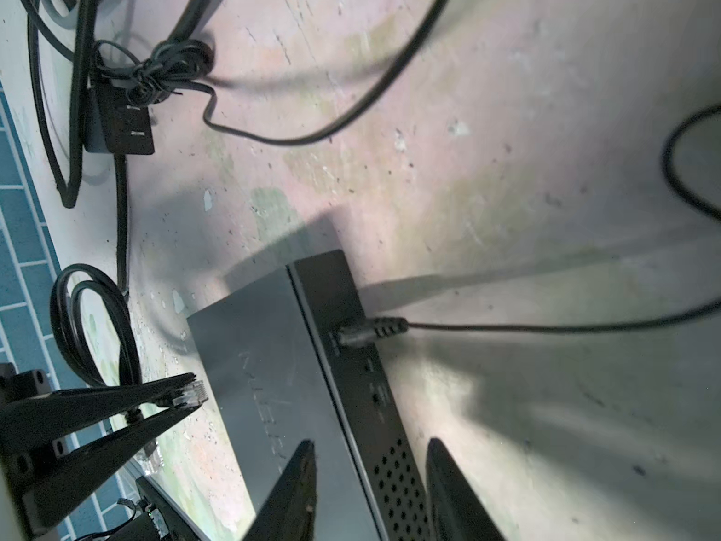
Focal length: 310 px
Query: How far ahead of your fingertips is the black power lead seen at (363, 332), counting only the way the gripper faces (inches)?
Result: 0.8
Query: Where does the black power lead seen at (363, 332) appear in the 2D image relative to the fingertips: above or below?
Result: Above.
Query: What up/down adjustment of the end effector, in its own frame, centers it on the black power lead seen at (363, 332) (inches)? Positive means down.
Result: -1.0
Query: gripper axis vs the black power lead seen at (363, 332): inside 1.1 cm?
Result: No.
